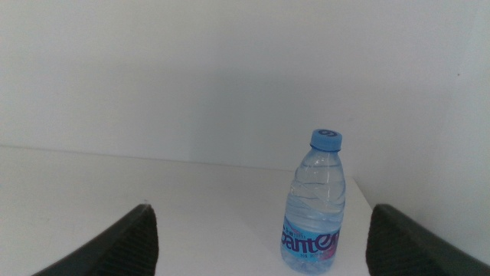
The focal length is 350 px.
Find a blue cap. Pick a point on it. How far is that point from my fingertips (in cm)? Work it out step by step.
Where the fingertips would meet: pixel (261, 233), depth ≈ 11.9 cm
Blue cap: pixel (325, 138), depth ≈ 36.2 cm
Ahead = object depth − fingertip depth = 36.2 − 11.9 = 24.3 cm
Right of the fingertips ≈ 8.2 cm
Down from the fingertips ≈ -3.4 cm
Total distance = √(ahead² + right² + down²) = √(24.3² + 8.2² + (-3.4)²) = 25.9 cm
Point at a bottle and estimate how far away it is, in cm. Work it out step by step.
Location: (315, 203)
Edges: (287, 197), (344, 205)
Apparent span = √((344 − 287)² + (205 − 197)²) = 58 px
Real span ≈ 6.4 cm
Distance from the camera = focal length × real span / apparent span = 350 × 6.4 / 58 = 38.6 cm
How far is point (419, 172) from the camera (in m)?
0.66
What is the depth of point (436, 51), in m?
0.58
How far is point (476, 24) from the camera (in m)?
0.55
